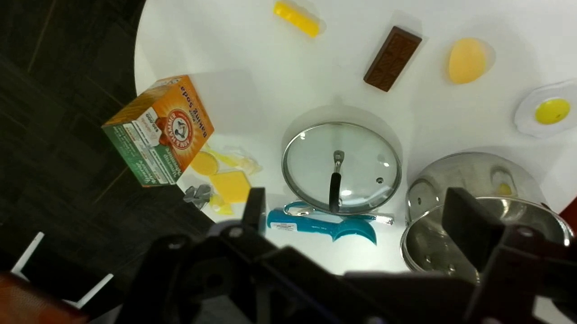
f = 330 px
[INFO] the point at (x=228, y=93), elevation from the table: 0.0 centimeters
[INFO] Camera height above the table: 37.8 centimeters
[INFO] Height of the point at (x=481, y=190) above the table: 8.1 centimeters
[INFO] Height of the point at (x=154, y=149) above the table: 12.1 centimeters
